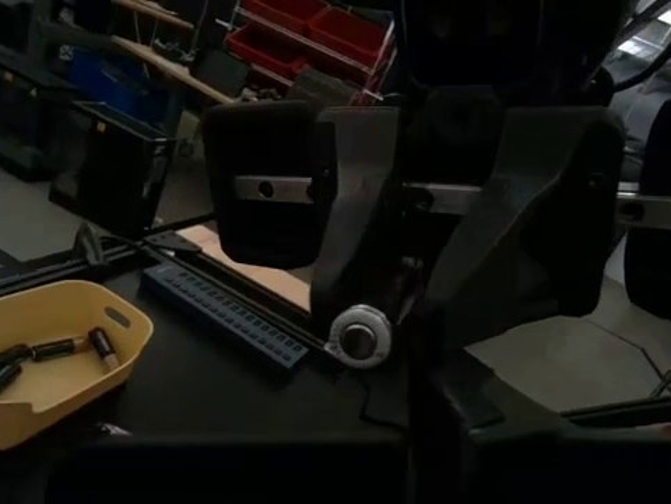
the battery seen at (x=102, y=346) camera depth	17.1 inches
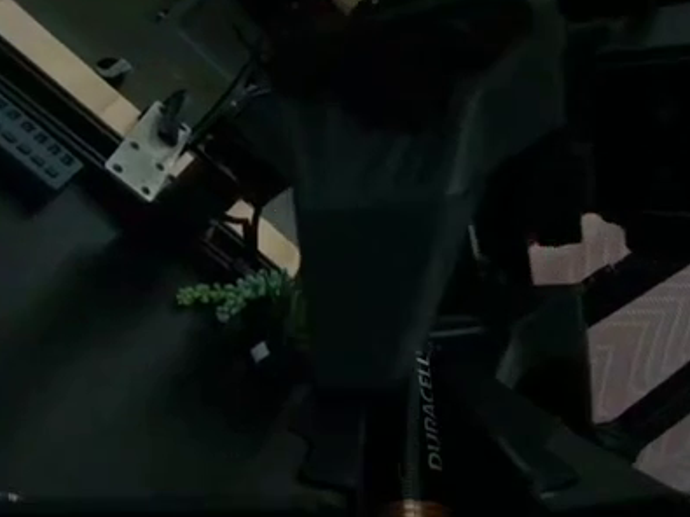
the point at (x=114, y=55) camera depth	92.9 inches
